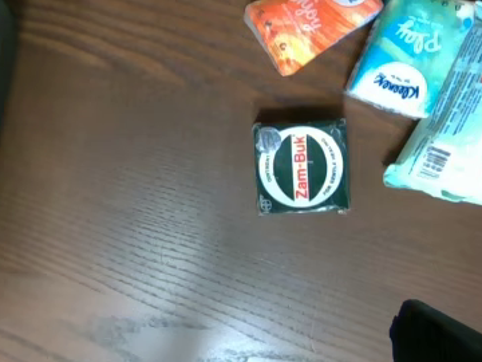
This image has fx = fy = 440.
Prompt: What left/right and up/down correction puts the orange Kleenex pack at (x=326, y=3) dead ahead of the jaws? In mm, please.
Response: 91 mm to the right and 48 mm up

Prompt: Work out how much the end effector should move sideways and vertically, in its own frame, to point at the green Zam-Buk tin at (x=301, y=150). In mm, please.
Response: 83 mm to the right and 44 mm down

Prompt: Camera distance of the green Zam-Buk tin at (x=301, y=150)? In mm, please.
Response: 293 mm

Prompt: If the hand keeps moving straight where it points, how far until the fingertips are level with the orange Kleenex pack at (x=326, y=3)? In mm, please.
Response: 216 mm

